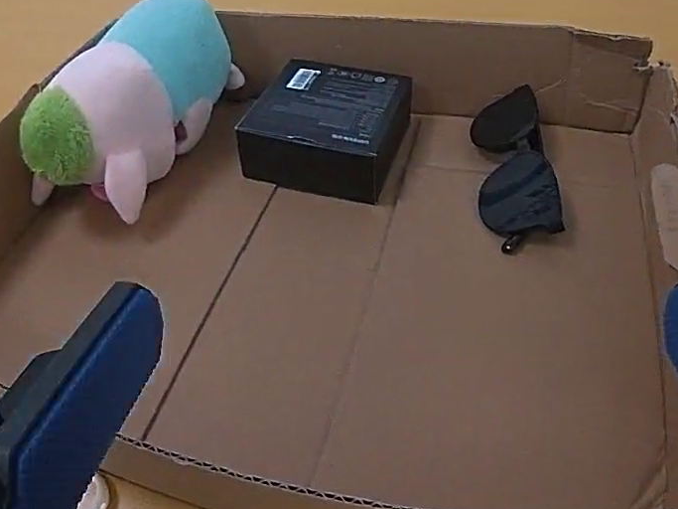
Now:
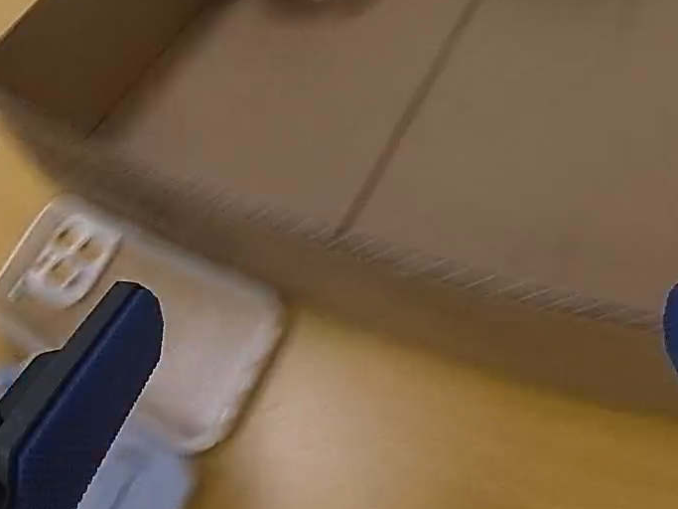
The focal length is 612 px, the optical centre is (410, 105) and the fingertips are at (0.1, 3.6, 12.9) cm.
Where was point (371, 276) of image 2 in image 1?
[172, 465]
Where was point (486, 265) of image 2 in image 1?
[259, 461]
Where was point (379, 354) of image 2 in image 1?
out of view
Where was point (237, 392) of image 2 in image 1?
out of view
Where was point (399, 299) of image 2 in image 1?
[196, 481]
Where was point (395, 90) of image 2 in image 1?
[186, 310]
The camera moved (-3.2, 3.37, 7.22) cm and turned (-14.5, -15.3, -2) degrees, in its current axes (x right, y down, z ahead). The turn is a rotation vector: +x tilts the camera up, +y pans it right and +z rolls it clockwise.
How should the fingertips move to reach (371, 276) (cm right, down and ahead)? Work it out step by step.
Match in image 1: (172, 465)
Lens distortion: too large to triangulate
Depth ≈ 16.2 cm
Right of the camera ≈ -1.0 cm
Down from the camera ≈ 4.7 cm
Offset = (right, down, depth) - fingertips = (-1.0, 4.7, 16.2) - (0.1, 3.6, 12.9) = (-1.1, 1.1, 3.3) cm
Is that point where the fingertips would close? no
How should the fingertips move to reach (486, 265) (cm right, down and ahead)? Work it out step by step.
Match in image 1: (259, 461)
Lens distortion: too large to triangulate
Depth ≈ 22.5 cm
Right of the camera ≈ 2.9 cm
Down from the camera ≈ 6.1 cm
Offset = (right, down, depth) - fingertips = (2.9, 6.1, 22.5) - (0.1, 3.6, 12.9) = (2.8, 2.5, 9.6) cm
Is that point where the fingertips would close? no
